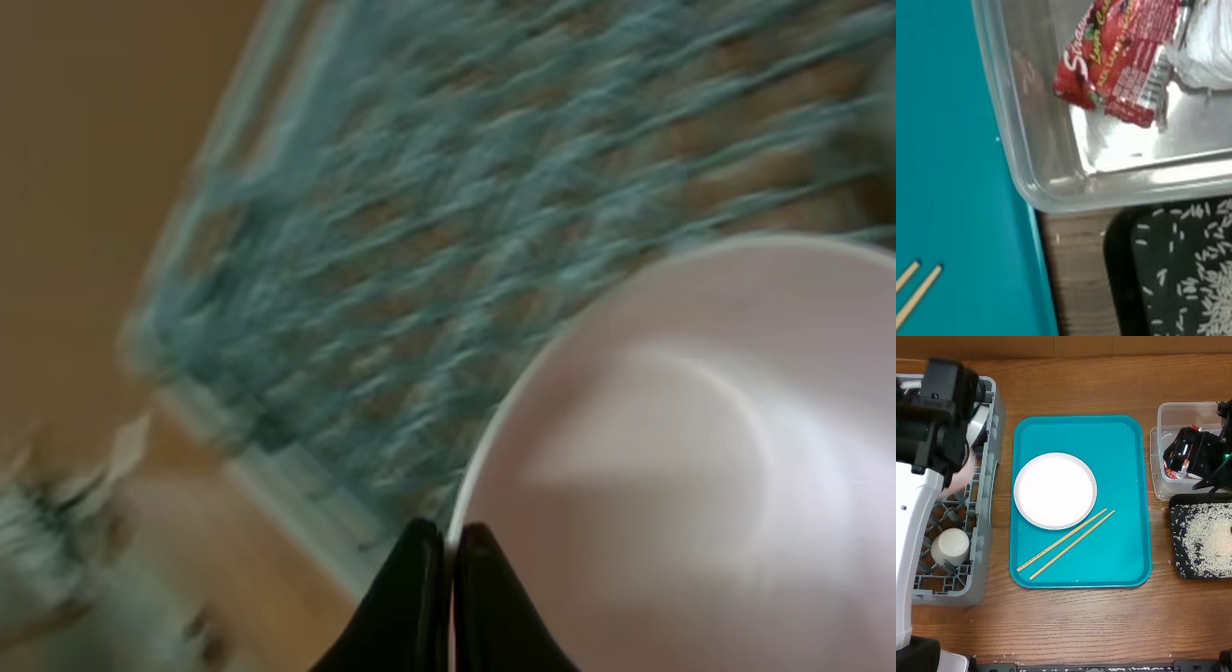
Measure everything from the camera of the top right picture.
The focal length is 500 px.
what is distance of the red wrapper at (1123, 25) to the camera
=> The camera sees the red wrapper at (1123, 25) at a depth of 284 millimetres.
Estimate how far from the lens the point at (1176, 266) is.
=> The point at (1176, 266) sits 302 millimetres from the camera.
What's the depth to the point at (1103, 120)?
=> In camera coordinates, the point at (1103, 120) has a depth of 313 millimetres.
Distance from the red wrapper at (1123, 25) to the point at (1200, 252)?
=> The segment joining the point at (1200, 252) and the red wrapper at (1123, 25) has a length of 132 millimetres.
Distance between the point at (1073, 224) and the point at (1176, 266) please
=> Straight-line distance, the point at (1073, 224) to the point at (1176, 266): 63 millimetres.
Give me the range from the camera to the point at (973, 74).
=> The point at (973, 74) lies at roughly 329 millimetres from the camera.
